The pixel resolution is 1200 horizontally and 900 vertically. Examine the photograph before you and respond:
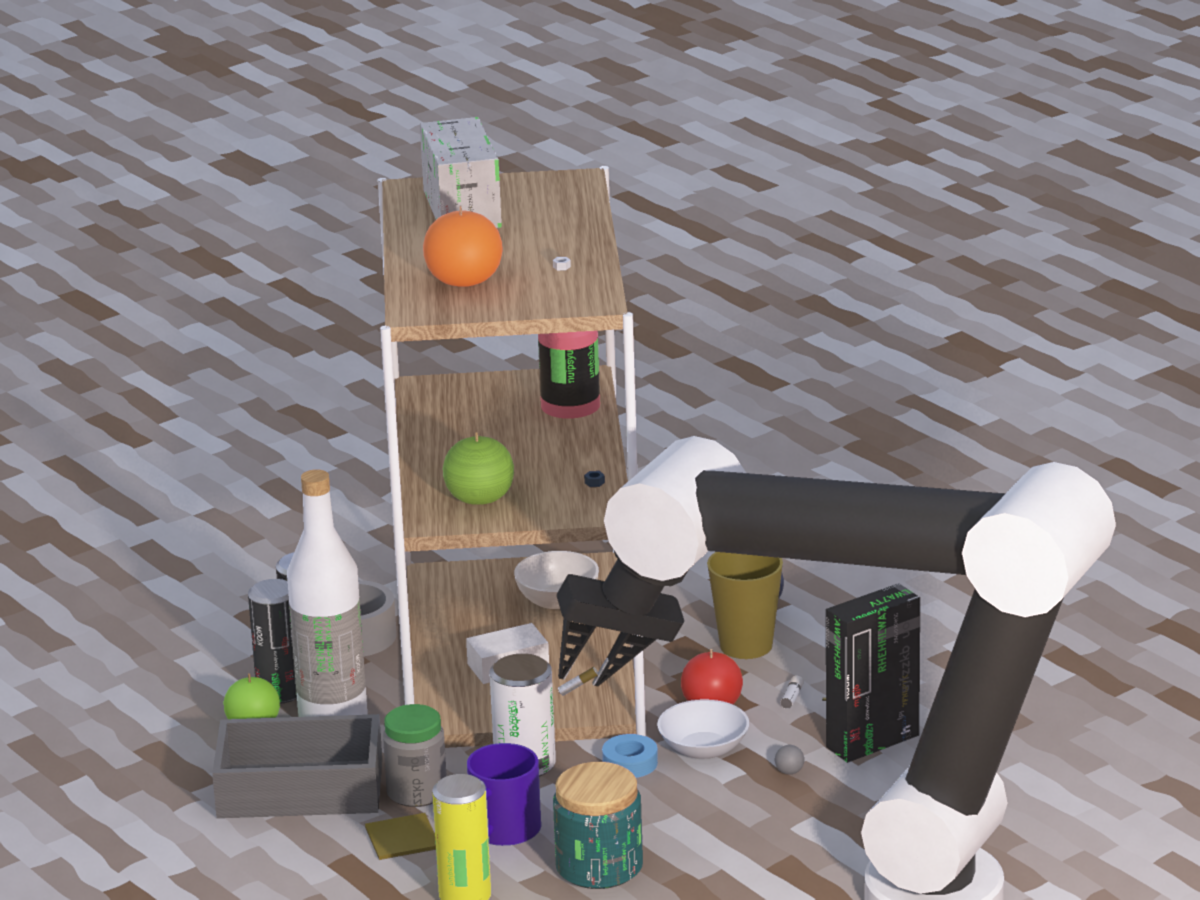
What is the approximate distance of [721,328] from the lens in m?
4.939

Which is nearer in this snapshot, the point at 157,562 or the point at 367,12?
the point at 157,562

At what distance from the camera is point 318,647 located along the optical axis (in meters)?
3.992

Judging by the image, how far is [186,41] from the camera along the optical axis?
19.584ft

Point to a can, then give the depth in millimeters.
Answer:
(524, 705), 3904 millimeters

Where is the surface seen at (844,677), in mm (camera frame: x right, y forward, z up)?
(259, 3913, -241)

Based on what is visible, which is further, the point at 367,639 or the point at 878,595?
the point at 367,639

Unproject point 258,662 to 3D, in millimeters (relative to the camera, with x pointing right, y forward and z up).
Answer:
(-378, 4087, -235)

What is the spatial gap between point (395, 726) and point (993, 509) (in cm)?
76.3

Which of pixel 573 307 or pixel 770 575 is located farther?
pixel 770 575

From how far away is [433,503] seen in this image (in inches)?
155.89

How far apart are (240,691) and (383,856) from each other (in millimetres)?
311

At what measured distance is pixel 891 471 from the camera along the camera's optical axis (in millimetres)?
4556

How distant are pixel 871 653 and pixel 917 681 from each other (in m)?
0.083

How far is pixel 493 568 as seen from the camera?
4.334 metres

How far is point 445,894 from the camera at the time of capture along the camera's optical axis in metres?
3.729

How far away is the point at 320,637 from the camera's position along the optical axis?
3.986 metres

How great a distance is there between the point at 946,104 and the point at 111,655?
1933 mm

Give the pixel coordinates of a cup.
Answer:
(745, 602)
